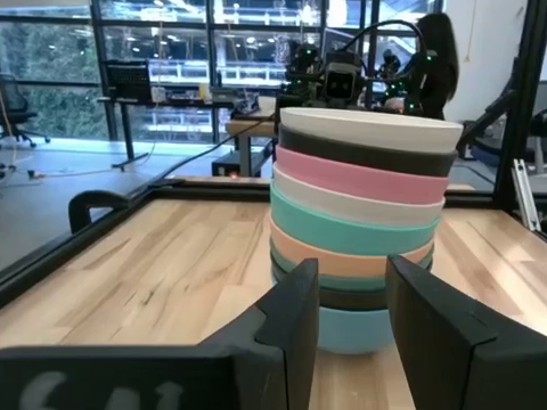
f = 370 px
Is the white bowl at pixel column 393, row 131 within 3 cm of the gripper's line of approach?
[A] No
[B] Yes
[A]
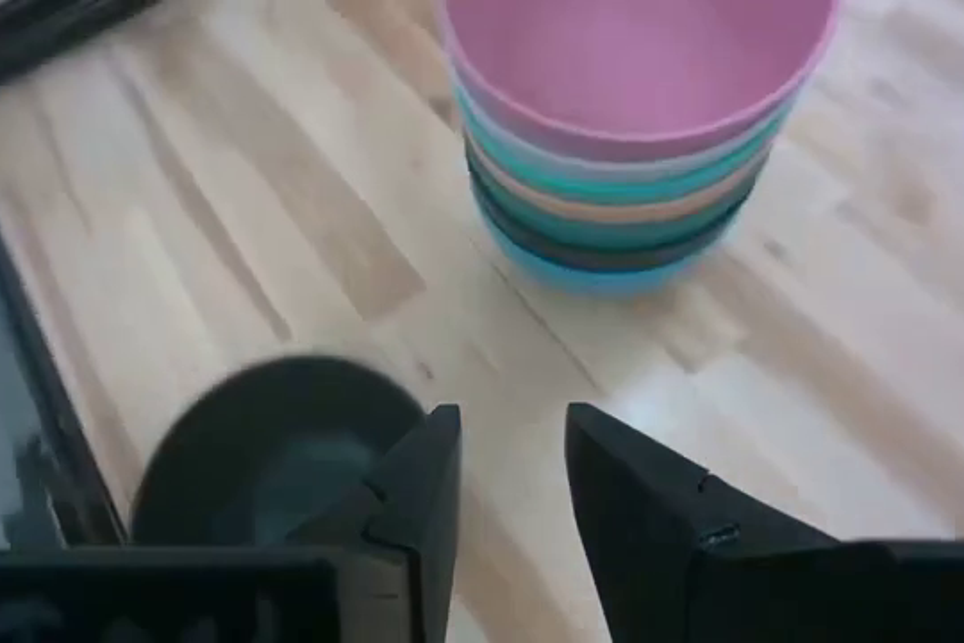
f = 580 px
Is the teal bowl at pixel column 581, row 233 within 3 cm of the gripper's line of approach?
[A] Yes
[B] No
[B]
